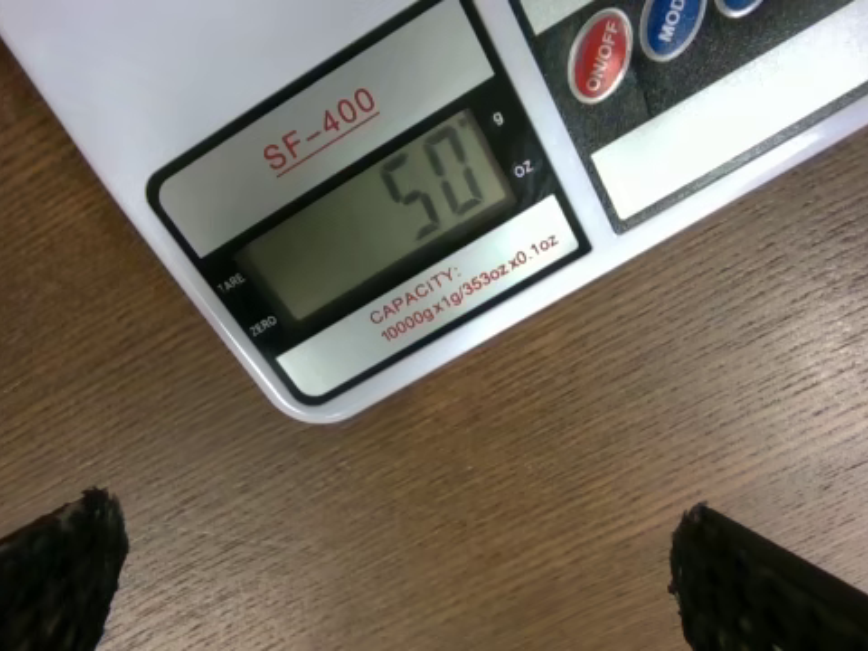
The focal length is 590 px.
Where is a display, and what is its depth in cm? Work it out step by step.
Pixel: (434, 188)
Endpoints: (261, 281), (491, 155)
Span in the image = √((491 − 261)² + (281 − 155)²) = 262 px
Physical span ≈ 5.0 cm
Depth = focal length × physical span / span in the image = 590 × 5.0 / 262 = 11.3 cm
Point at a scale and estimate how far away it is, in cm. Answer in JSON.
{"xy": [386, 165], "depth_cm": 10.9}
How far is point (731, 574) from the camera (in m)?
0.079
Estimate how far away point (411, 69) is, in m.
0.104
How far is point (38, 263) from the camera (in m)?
0.133
